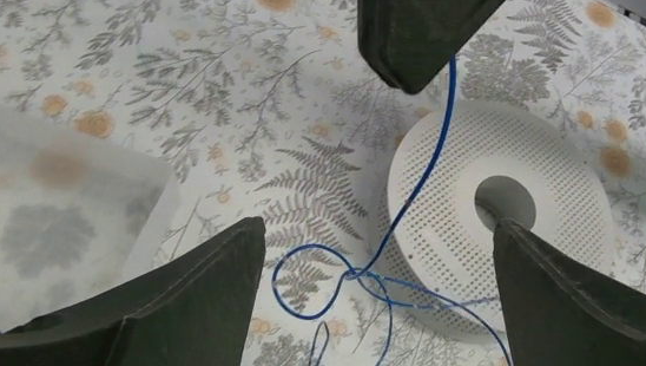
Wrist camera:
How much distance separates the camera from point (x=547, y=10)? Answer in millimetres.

596 mm.

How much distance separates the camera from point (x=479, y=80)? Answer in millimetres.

533 mm.

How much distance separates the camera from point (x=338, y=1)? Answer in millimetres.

548 mm.

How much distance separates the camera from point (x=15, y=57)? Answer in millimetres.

466 mm.

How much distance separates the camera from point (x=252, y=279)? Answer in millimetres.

140 mm.

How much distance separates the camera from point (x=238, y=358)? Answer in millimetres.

129 mm.

